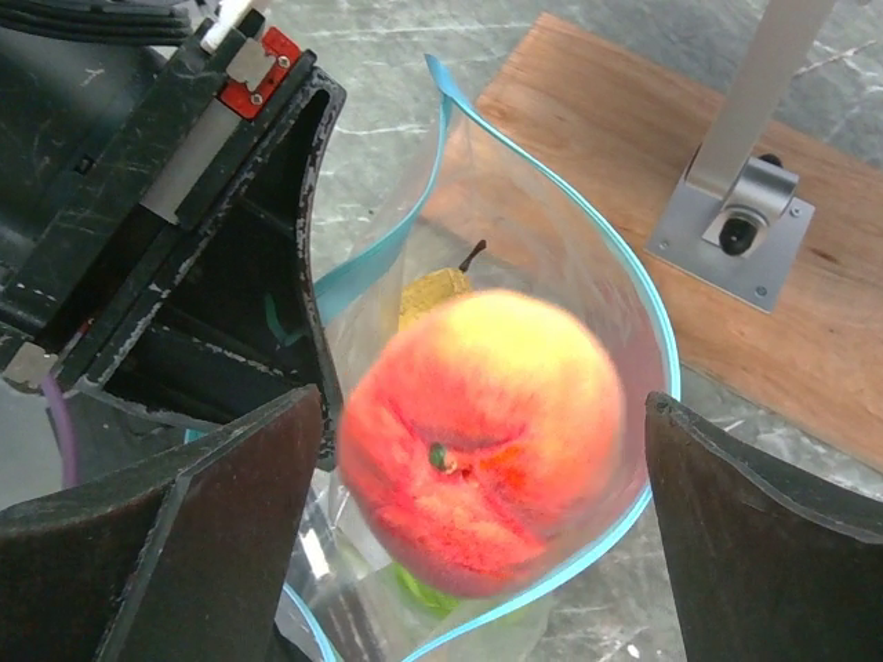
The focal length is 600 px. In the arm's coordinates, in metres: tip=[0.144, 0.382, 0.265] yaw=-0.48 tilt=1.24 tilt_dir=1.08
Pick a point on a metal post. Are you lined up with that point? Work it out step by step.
Metal post: at (748, 207)
Where the gripper would land if it went straight down: (487, 499)
Gap right in the image ≈ 0.168 m
Gap up in the image ≈ 0.175 m
Image right, in the arm's axes = (cos(yaw), sin(yaw)) = (cos(-0.48), sin(-0.48)) = (0.887, -0.462)
Image up, in the arm's axes = (-sin(yaw), cos(yaw)) = (0.462, 0.887)
Move = gap right × image right + gap up × image up = 0.168 × (0.887, -0.462) + 0.175 × (0.462, 0.887) = (0.230, 0.078) m
Target = tip + move = (0.144, 0.382) + (0.230, 0.078) = (0.374, 0.460) m
Length of the move = √(0.230² + 0.078²) = 0.243 m
Lined up (within 0.02 m)? 0.243 ≥ 0.02, so no
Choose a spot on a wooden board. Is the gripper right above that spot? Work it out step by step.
Wooden board: at (858, 317)
Where the gripper would land if it went straight down: (487, 499)
Gap right in the image ≈ 0.264 m
Gap up in the image ≈ 0.124 m
Image right, in the arm's axes = (cos(yaw), sin(yaw)) = (cos(-0.48), sin(-0.48)) = (0.887, -0.462)
Image up, in the arm's axes = (-sin(yaw), cos(yaw)) = (0.462, 0.887)
Move = gap right × image right + gap up × image up = 0.264 × (0.887, -0.462) + 0.124 × (0.462, 0.887) = (0.291, -0.012) m
Target = tip + move = (0.144, 0.382) + (0.291, -0.012) = (0.435, 0.370) m
Length of the move = √(0.291² + (-0.012)²) = 0.291 m
Lined up (within 0.02 m)? 0.291 ≥ 0.02, so no
